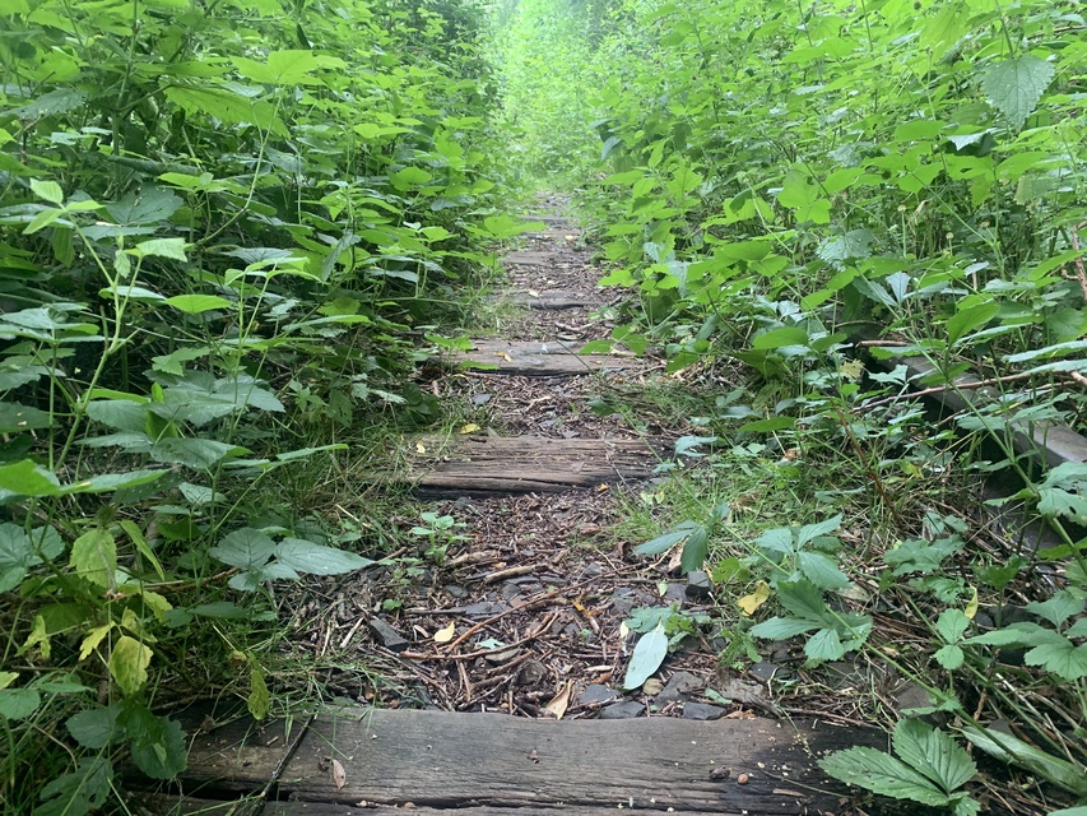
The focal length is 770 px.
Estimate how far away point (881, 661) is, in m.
1.75
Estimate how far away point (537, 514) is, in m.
2.44
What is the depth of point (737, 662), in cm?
178.8
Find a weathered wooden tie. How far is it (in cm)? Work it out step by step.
Position in the image: (530, 464)
Opposite edges: (405, 477), (660, 454)
Size in the image = √((660 - 405)² + (477 - 454)²) = 256 px
True size ≈ 88.0 cm
Distance = focal length × true size / size in the image = 770 × 88.0 / 256 = 264.7 cm
